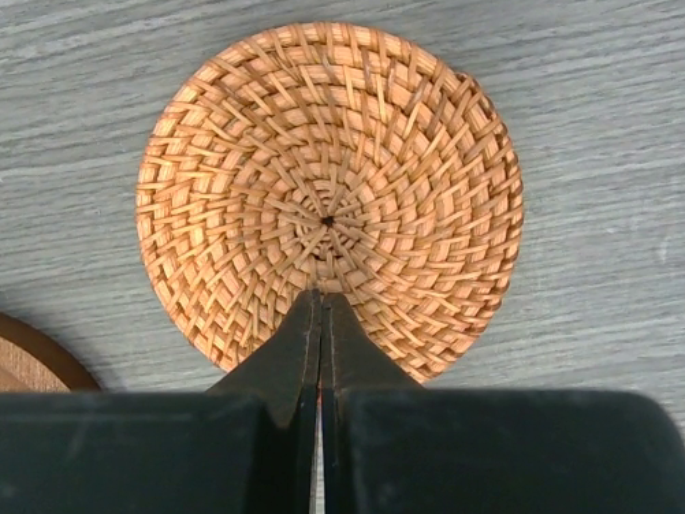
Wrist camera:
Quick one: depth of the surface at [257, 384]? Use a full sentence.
The camera is separated from the surface at [257, 384] by 8.4 centimeters.
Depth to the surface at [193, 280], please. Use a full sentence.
In camera coordinates, the surface at [193, 280] has a depth of 15.3 centimeters.
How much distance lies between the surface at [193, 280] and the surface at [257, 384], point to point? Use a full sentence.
The distance separating the surface at [193, 280] and the surface at [257, 384] is roughly 7.6 centimeters.
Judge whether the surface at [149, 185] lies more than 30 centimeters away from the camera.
No.
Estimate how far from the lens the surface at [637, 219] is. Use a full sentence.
The image puts the surface at [637, 219] at a depth of 14.7 centimeters.
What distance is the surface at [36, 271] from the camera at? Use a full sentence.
In this image, the depth of the surface at [36, 271] is roughly 15.9 centimeters.
